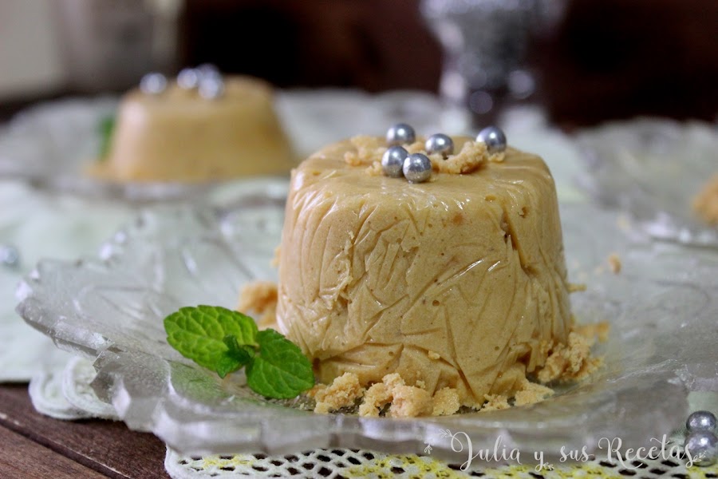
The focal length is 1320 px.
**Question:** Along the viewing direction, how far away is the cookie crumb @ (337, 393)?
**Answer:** 299 mm.

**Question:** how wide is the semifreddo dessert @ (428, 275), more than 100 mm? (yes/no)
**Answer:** No.

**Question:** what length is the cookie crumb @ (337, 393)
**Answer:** 11 mm.

